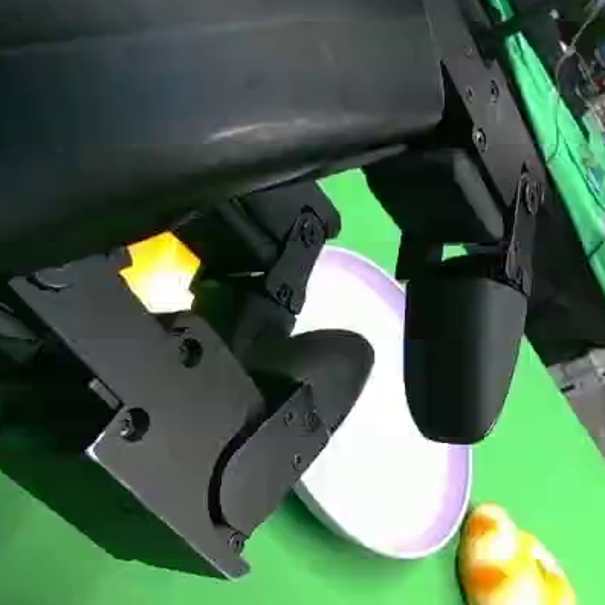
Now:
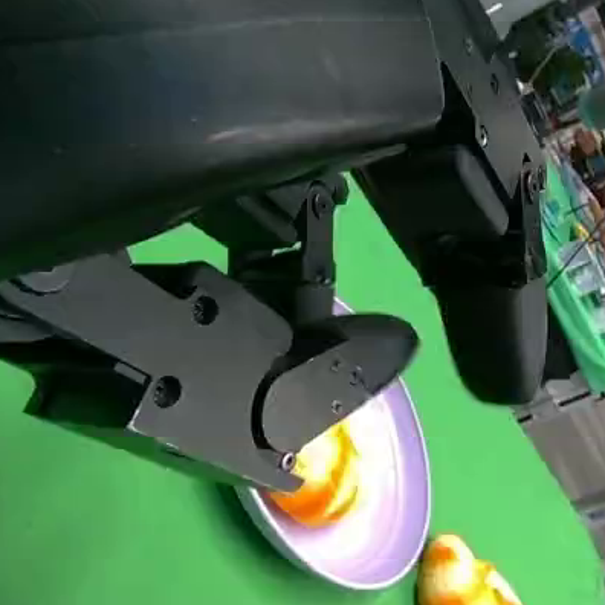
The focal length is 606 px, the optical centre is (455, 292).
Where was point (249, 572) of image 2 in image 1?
[288, 540]
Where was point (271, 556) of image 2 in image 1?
[310, 525]
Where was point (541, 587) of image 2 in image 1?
[584, 558]
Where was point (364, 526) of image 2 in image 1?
[404, 495]
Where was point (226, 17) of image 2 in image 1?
on the gripper
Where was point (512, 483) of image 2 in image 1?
[555, 453]
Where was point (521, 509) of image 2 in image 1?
[564, 480]
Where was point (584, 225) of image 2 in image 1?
out of view
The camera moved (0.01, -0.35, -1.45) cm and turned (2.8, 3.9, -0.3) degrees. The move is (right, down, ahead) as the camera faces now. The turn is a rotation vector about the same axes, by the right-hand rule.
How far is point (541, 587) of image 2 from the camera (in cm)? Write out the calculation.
In image 1: (584, 558)
Lens distortion: small
With the camera's turn undone = (584, 558) rotated by (-2.8, -3.9, 0.3) degrees = (542, 591)
Disparity in y = 591 − 587 = 4 px, too small to triangulate
Estimated depth ≈ 60.1 cm
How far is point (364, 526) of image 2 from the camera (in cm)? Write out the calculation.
In image 1: (404, 495)
Lens distortion: small
With the camera's turn undone = (404, 495) rotated by (-2.8, -3.9, 0.3) degrees = (360, 530)
Disparity in x = 360 − 364 = -4 px, too small to triangulate
Estimated depth ≈ 38.0 cm
